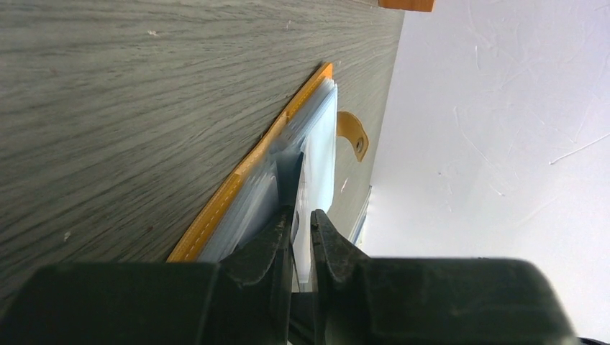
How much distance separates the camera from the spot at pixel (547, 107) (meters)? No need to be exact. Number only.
0.51

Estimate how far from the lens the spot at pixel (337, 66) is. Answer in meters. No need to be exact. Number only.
0.21

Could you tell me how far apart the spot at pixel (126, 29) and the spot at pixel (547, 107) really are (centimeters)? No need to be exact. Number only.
63

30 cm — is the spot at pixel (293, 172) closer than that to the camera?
Yep.

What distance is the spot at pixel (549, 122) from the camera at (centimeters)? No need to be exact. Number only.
52

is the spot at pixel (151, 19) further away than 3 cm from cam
Yep.

